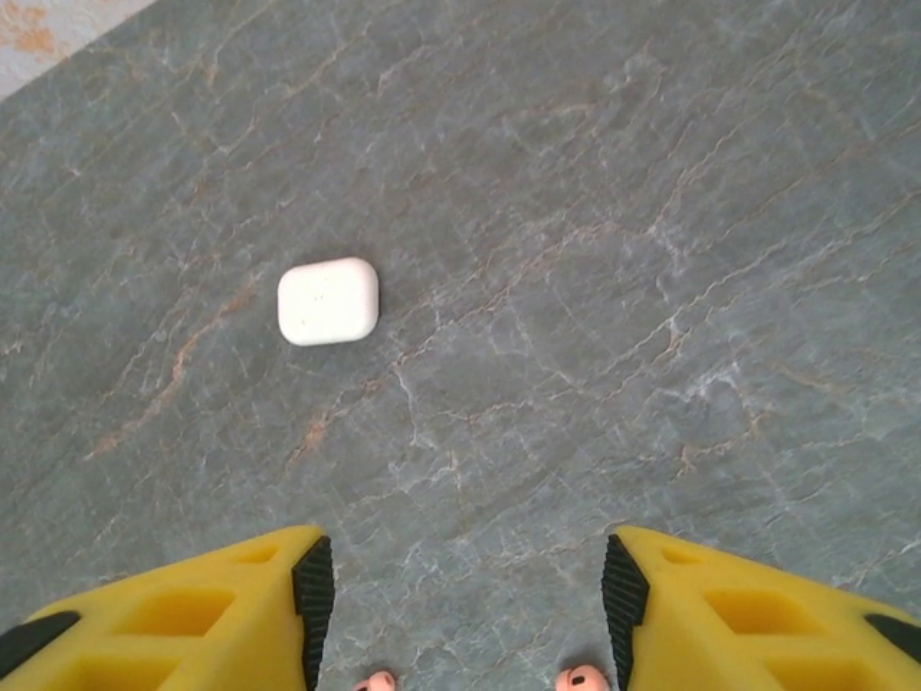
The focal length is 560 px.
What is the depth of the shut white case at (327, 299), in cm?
29.7
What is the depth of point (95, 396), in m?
0.38
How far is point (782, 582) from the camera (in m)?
0.07
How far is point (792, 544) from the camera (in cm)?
22.6
